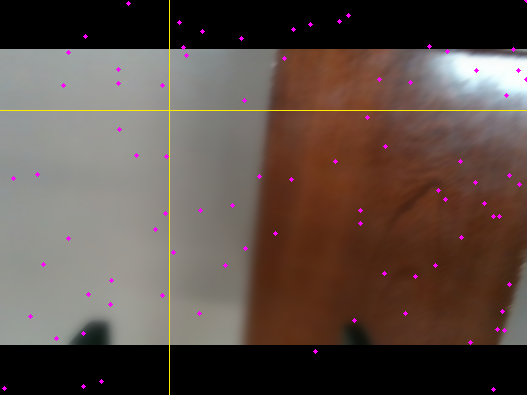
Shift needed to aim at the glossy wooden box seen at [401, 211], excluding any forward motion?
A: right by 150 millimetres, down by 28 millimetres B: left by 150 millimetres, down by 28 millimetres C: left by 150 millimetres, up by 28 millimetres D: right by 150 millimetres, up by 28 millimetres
D

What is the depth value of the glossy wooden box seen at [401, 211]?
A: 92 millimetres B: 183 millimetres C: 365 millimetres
C

